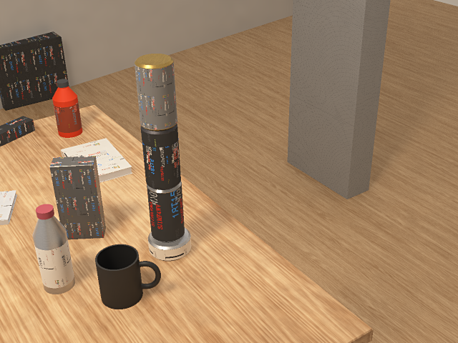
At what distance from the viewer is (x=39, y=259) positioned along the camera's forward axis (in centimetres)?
110.8

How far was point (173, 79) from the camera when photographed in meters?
1.06

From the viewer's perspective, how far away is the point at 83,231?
50.18 inches

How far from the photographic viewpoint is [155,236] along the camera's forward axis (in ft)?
3.96

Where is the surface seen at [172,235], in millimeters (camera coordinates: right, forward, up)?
(-110, 1199, -124)

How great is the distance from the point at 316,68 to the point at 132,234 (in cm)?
170.0

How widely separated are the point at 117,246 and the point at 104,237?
6.97 inches

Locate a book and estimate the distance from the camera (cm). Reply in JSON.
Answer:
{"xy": [105, 158], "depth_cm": 154.4}

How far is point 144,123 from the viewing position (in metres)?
1.08

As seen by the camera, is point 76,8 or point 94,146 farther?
point 76,8

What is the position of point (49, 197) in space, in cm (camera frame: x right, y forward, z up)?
(-41.3, 142.6, -6.0)

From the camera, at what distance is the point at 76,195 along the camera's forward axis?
1.23 metres

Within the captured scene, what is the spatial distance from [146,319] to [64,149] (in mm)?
659

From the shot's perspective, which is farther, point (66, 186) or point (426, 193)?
point (426, 193)

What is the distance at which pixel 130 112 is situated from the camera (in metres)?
3.75

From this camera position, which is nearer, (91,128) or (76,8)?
(91,128)

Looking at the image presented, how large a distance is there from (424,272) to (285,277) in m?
1.42

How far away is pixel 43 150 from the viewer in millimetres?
1627
